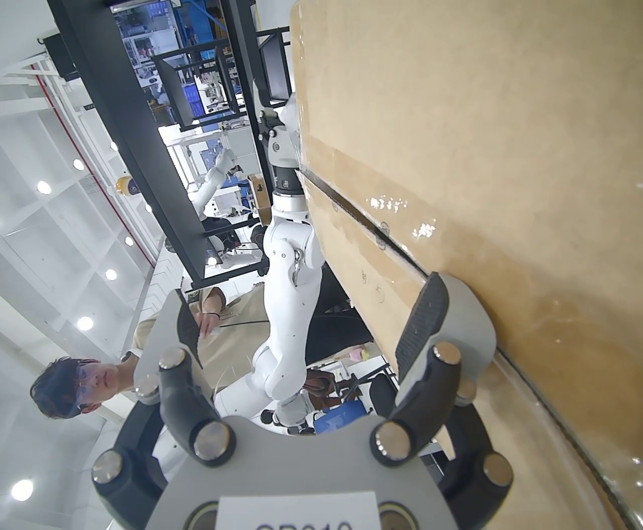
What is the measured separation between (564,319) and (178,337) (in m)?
0.117

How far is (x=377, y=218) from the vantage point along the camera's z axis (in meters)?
0.139

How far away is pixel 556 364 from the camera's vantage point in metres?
0.061

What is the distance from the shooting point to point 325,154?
18.7cm

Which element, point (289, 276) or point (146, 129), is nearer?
point (289, 276)

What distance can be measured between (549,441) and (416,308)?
0.185ft

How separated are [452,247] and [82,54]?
73.9cm

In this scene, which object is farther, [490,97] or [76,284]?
[76,284]

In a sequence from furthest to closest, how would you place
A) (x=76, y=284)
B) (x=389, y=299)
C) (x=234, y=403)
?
(x=76, y=284), (x=234, y=403), (x=389, y=299)

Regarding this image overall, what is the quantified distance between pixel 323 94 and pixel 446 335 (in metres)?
0.163

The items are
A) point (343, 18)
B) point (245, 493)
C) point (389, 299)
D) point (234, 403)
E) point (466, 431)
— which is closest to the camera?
point (245, 493)

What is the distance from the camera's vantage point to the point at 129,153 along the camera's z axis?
534 mm

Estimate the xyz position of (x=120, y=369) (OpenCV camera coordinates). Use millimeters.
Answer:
(-637, 343, 776)

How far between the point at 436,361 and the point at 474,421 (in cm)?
2.6

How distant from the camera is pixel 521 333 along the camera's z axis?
0.070 metres

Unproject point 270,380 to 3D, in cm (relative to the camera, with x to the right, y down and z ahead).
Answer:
(-9.1, 24.1, 50.2)

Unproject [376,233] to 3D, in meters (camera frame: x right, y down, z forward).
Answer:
(0.038, -0.018, 0.147)

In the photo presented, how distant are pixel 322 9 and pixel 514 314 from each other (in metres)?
0.171

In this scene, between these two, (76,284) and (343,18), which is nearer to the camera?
(343,18)

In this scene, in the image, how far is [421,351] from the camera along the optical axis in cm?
7.8

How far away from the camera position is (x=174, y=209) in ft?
2.336

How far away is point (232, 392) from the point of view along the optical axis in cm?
54.0

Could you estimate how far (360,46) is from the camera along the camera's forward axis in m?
0.104
